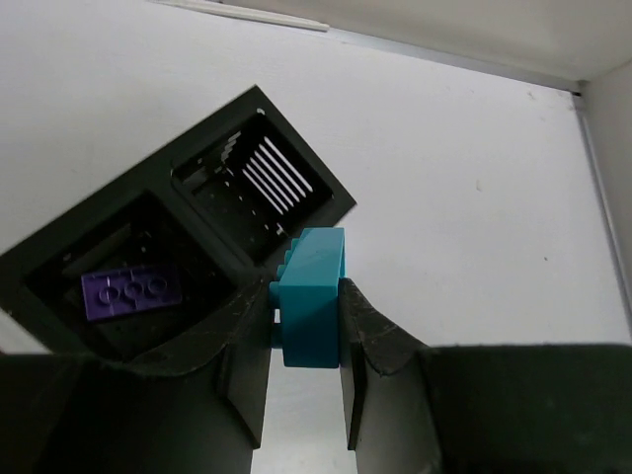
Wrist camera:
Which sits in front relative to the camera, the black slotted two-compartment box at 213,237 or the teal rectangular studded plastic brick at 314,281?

The teal rectangular studded plastic brick, by the look of it.

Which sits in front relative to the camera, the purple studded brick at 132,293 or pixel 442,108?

The purple studded brick at 132,293, by the look of it.

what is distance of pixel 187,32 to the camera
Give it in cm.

The depth is 38.5cm.

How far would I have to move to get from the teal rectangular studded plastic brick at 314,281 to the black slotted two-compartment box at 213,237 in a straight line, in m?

~0.117m

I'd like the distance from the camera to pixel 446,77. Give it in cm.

The camera is 53.4cm from pixel 446,77.

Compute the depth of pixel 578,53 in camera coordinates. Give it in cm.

About 61.5cm from the camera.

